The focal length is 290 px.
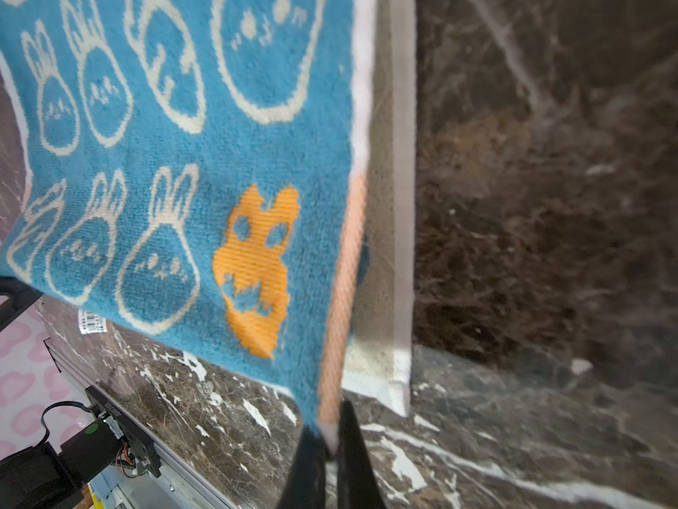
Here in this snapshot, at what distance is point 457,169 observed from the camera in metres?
0.08

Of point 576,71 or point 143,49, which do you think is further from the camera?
point 143,49

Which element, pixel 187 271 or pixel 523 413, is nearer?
pixel 523 413

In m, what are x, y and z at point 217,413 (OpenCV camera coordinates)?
(-0.100, 0.122, 0.229)

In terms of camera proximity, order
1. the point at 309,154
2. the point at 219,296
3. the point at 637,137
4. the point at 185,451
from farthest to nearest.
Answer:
the point at 185,451
the point at 219,296
the point at 309,154
the point at 637,137

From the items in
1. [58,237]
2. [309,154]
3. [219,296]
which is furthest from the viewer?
[58,237]

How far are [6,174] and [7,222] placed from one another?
0.13 metres

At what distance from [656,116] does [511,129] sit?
25 millimetres

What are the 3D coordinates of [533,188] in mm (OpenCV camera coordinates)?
(49, -16, 74)

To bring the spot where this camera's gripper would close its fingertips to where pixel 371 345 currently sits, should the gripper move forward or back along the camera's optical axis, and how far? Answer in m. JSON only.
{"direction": "forward", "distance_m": 0.024}

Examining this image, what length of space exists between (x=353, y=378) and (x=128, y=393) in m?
0.39

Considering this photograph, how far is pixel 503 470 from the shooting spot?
0.11 meters

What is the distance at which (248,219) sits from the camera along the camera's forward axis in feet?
0.33

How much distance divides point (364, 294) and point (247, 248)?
47mm

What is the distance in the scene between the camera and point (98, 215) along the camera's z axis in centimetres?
15.1

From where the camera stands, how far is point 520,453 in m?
0.10

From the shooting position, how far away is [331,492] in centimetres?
17.7

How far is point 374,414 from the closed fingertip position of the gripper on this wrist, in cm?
4.7

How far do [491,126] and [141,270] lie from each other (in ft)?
0.49

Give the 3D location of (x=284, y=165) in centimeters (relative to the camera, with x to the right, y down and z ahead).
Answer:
(-1.8, -2.7, 9.2)

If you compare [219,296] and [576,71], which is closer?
[576,71]

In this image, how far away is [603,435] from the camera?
86 mm

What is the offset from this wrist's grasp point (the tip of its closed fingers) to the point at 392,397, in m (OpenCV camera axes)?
(0.027, 0.007, 0.029)

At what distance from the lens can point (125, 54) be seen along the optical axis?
0.387 feet

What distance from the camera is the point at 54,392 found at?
60.0cm

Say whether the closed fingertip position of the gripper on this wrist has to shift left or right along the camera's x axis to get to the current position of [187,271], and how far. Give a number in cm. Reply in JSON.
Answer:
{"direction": "left", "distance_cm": 6.0}

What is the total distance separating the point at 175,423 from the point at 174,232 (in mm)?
275
